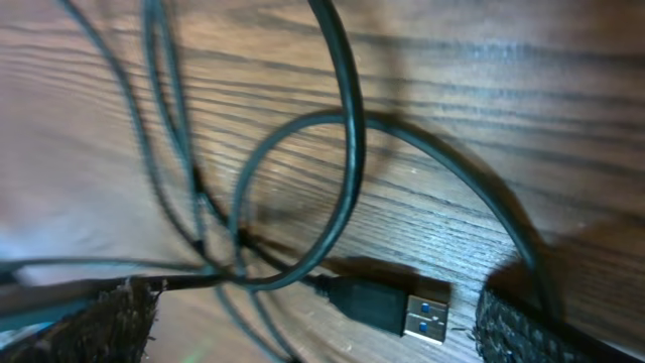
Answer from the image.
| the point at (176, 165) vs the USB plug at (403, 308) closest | The USB plug at (403, 308). |
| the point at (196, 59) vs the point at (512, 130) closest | The point at (512, 130). |
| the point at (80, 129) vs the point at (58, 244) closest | The point at (80, 129). |
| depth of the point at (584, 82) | 6.7 cm. |
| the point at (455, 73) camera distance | 8.0 cm. |
